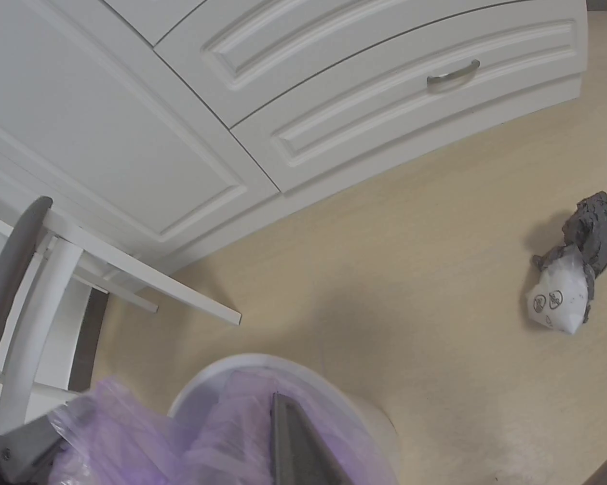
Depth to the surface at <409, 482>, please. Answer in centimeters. Roughly 23.9 cm
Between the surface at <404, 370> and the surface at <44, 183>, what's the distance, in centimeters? Roughly 80.4 cm
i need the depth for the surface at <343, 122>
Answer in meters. Roughly 0.441 m
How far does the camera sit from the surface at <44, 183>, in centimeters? Roughly 37.9 cm
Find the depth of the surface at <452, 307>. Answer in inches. Roughly 13.9 in
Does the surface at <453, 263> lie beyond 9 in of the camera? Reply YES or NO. YES
